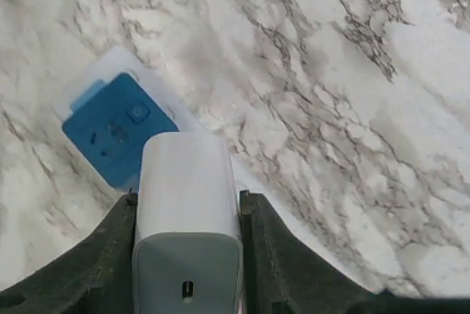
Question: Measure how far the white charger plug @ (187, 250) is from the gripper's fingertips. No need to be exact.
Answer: I'd put it at 0.03m.

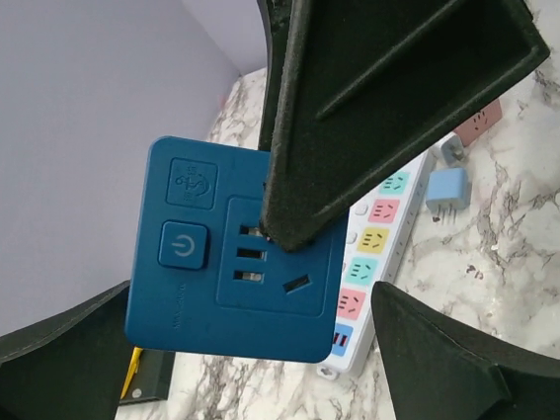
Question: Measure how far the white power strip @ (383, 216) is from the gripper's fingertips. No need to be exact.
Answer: I'd put it at 0.36m.

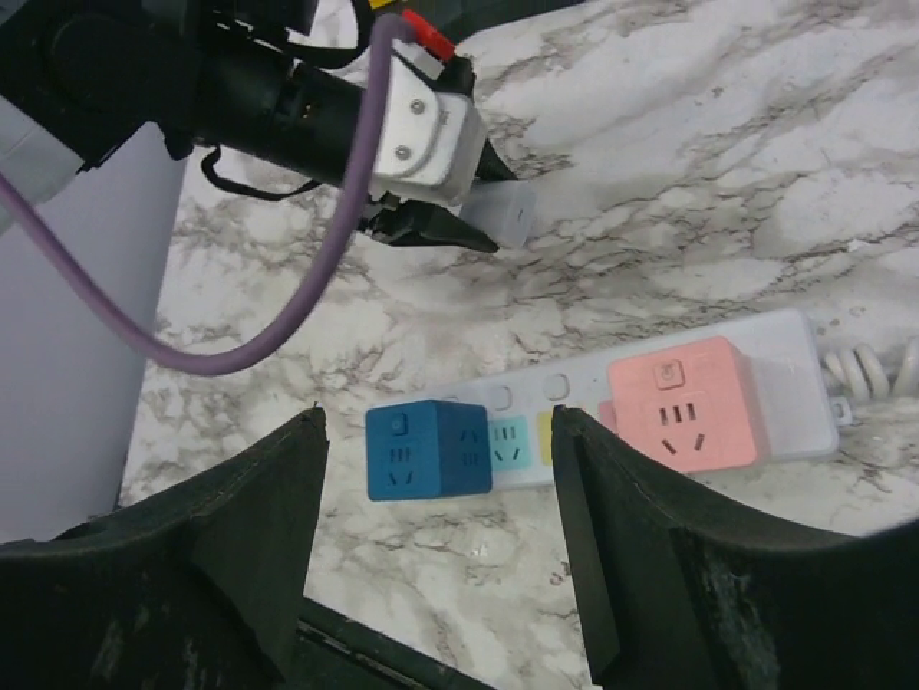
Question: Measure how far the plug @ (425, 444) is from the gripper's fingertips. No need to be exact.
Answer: I'd put it at 0.19m.

